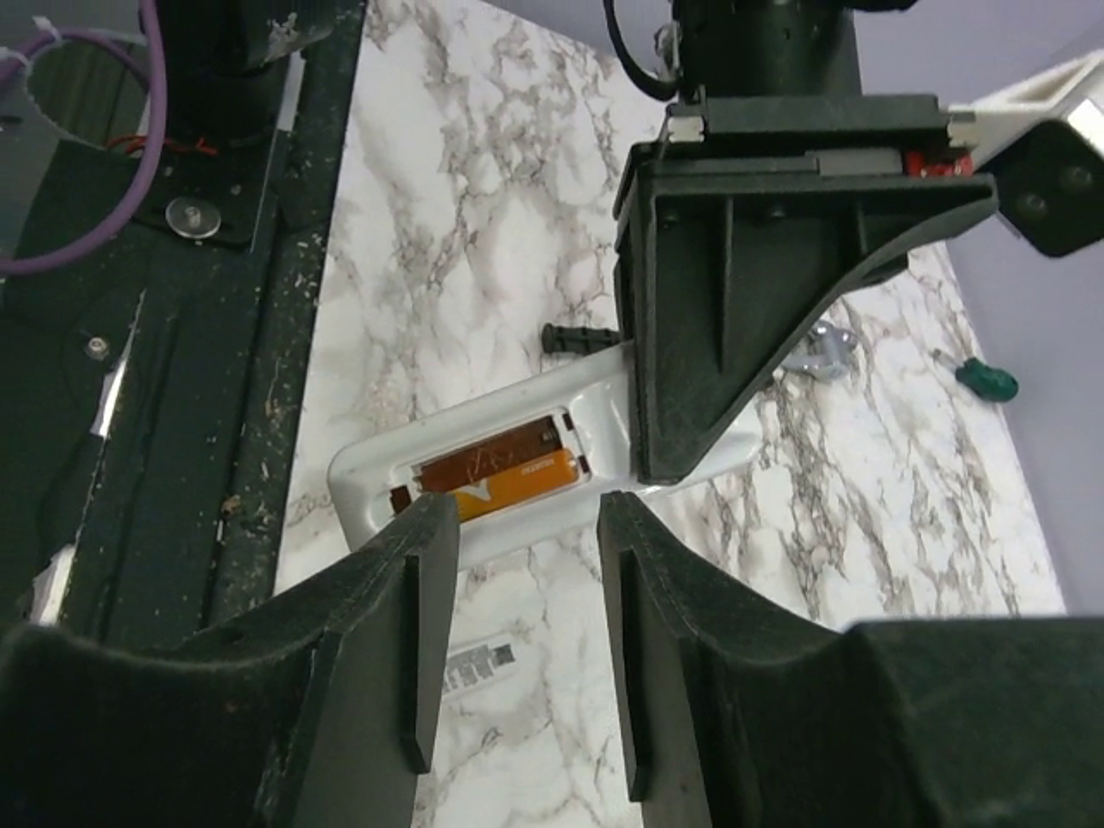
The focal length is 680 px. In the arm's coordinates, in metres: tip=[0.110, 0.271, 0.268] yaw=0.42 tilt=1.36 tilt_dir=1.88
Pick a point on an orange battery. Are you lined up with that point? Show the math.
Orange battery: at (525, 480)
Going straight down, the gripper lands at: (333, 650)
Offset right in the picture: about 0.017 m
Offset up in the picture: about 0.023 m
Picture right, in the arm's axes = (cos(yaw), sin(yaw)) = (cos(0.42), sin(0.42)) = (0.913, 0.408)
Picture up, in the arm's axes = (-sin(yaw), cos(yaw)) = (-0.408, 0.913)
Move = offset right * picture right + offset up * picture up = 0.017 * (0.913, 0.408) + 0.023 * (-0.408, 0.913) = (0.006, 0.028) m
New position = tip + move = (0.110, 0.271) + (0.006, 0.028) = (0.116, 0.299) m
Length of the move = sqrt(0.006^2 + 0.028^2) = 0.029 m
Lined up (within 0.02 m)? 0.029 >= 0.02, so no
